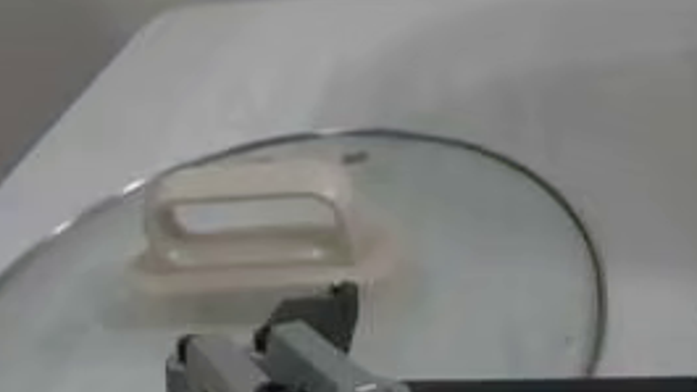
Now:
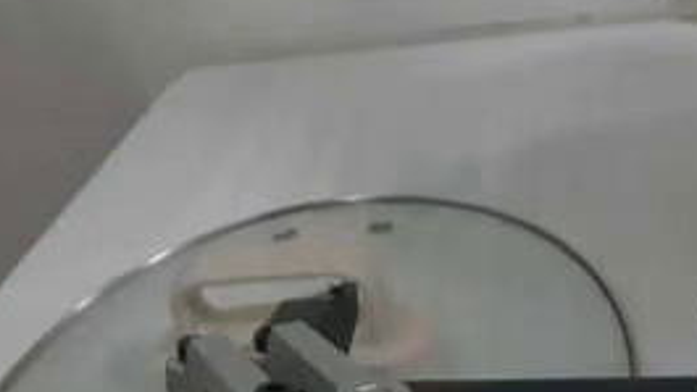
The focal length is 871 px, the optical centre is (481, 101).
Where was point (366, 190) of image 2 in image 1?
[342, 124]
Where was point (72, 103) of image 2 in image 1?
[45, 41]
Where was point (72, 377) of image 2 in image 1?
[44, 300]
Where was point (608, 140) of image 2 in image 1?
[584, 79]
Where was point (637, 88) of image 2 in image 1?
[614, 30]
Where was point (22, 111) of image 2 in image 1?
out of view
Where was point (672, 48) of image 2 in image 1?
out of view
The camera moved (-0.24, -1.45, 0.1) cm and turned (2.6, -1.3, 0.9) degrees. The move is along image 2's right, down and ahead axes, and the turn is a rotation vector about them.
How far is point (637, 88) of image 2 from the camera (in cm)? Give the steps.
In image 1: (614, 30)
Lens distortion: small
Corrected for the turn = (614, 30) rotated by (-2.6, 1.3, -0.9) degrees = (633, 67)
Disparity in y = 67 - 88 = -21 px
Pixels from centre = 67 - 101 = -34 px
Depth = (focal length * move down - pixels from centre * move ahead) / disparity = (871 * (-1.45) - (-34) * 0.1) / (-21) = (-1262.95 - (-3.4)) / (-21) = -1259.55 / (-21) = 60.0 cm
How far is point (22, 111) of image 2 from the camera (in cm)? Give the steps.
In image 1: out of view, so can't triangulate
Depth: about 77.3 cm
